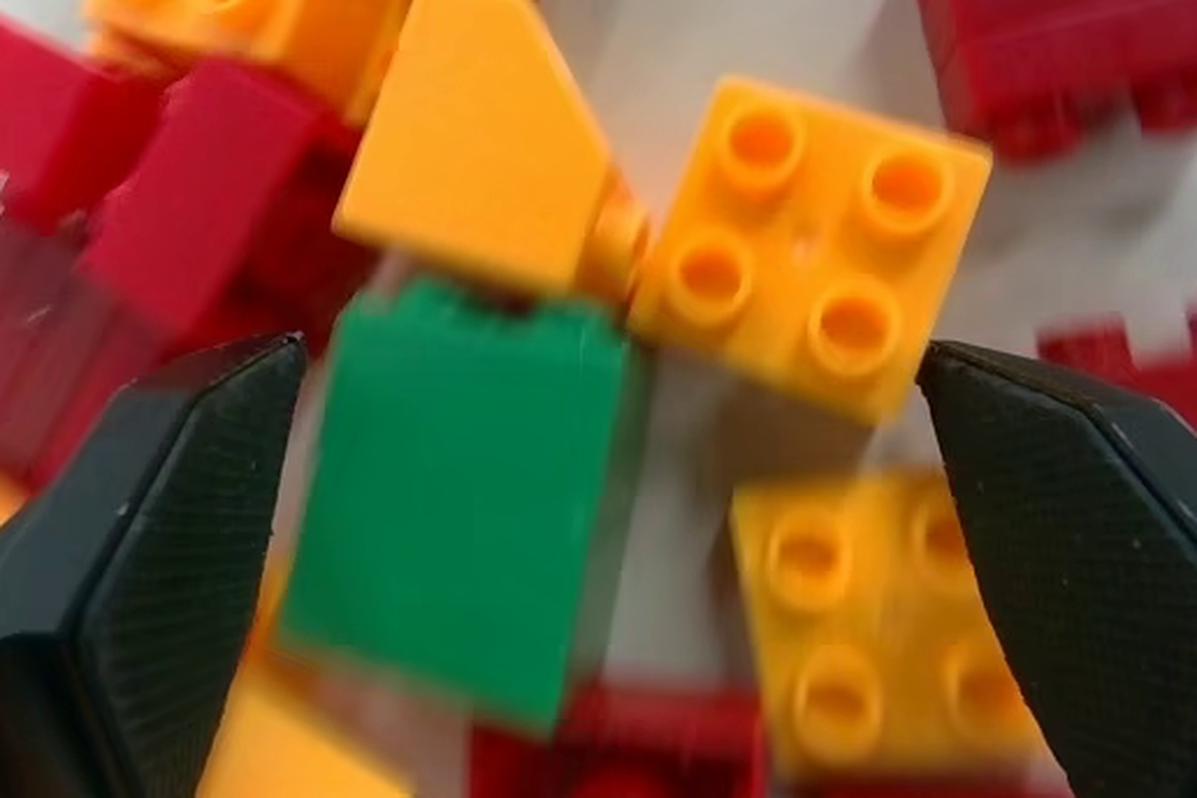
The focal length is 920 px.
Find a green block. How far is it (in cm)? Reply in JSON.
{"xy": [479, 455], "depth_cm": 9.7}
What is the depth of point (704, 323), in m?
0.096
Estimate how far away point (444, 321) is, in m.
0.102
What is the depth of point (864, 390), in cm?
9.2
